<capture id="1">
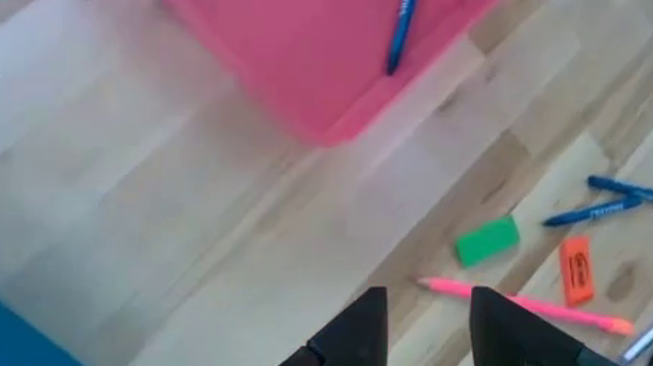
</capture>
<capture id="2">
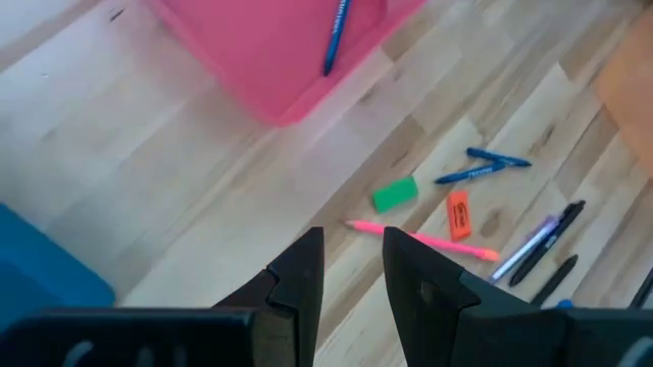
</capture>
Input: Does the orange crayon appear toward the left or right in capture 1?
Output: Right
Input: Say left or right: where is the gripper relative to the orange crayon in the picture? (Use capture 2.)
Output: Left
